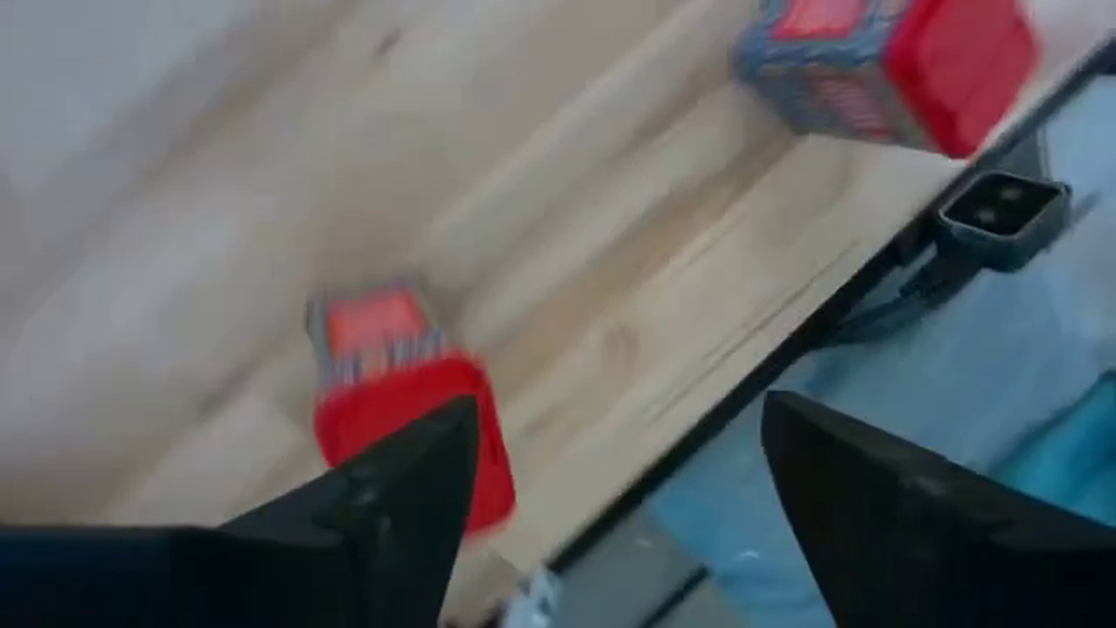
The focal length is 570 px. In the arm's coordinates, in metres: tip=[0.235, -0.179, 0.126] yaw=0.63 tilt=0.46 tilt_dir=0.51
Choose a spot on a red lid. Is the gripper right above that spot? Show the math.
Red lid: at (367, 410)
Spot straight below the gripper: (435, 243)
Offset right in the picture ≈ -0.041 m
Offset up in the picture ≈ -0.020 m
Picture right, in the arm's axes = (cos(yaw), sin(yaw)) = (cos(0.63), sin(0.63)) = (0.808, 0.589)
Picture up, in the arm's axes = (-sin(yaw), cos(yaw)) = (-0.589, 0.808)
Move = offset right · picture right + offset up · picture up = -0.041 · (0.808, 0.589) + (-0.020) · (-0.589, 0.808) = (-0.021, -0.040) m
New position = tip + move = (0.235, -0.179) + (-0.021, -0.040) = (0.214, -0.219) m
Length of the move = √((-0.021)² + (-0.040)²) = 0.045 m
Lined up (within 0.02 m)? 0.045 ≥ 0.02, so no
